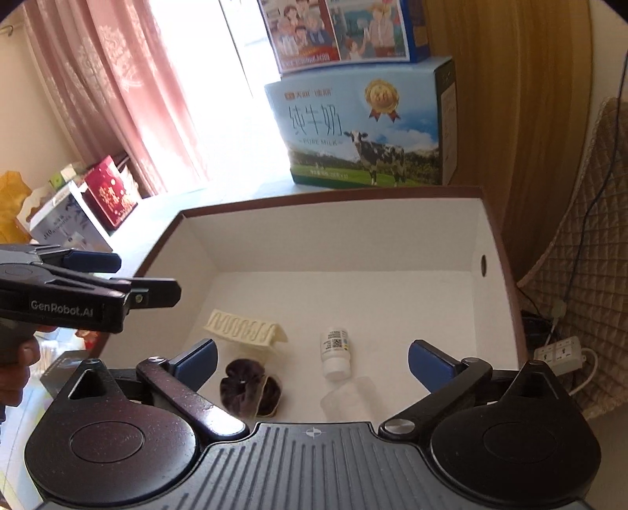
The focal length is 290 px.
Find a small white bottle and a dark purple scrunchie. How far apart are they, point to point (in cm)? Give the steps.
Small white bottle: at (335, 351), depth: about 26.9 cm
Dark purple scrunchie: at (251, 390), depth: about 24.7 cm
Difference in the image plane: about 8.3 cm
Depth difference = 26.9 - 24.7 = 2.2 cm
Total distance = sqrt(difference in the image plane^2 + depth difference^2) = sqrt(8.3^2 + 2.2^2) = 8.6 cm
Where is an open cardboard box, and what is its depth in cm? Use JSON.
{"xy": [392, 235], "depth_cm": 29.6}
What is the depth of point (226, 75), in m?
1.29
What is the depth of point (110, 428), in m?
0.05
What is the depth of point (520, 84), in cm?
36.9
